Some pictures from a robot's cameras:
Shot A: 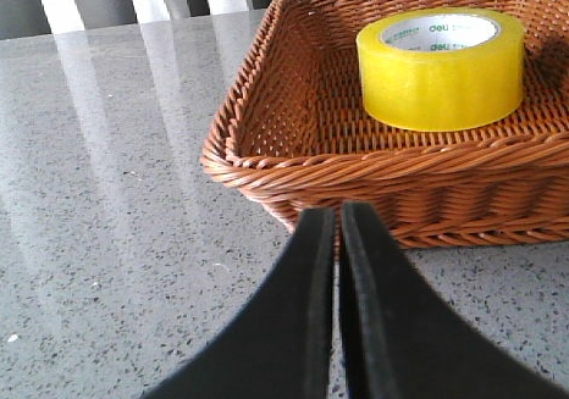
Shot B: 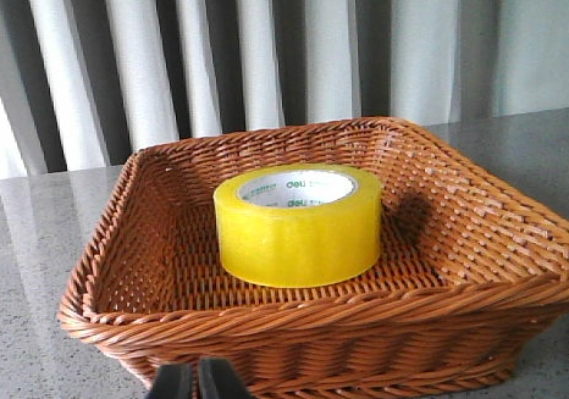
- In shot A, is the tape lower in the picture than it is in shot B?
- No.
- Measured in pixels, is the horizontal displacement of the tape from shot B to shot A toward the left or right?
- Right.
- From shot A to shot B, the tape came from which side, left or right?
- Right.
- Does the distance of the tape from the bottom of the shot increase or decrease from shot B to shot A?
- Increase.
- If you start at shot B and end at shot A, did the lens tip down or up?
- Down.
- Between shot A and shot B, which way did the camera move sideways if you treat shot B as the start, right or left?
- Left.
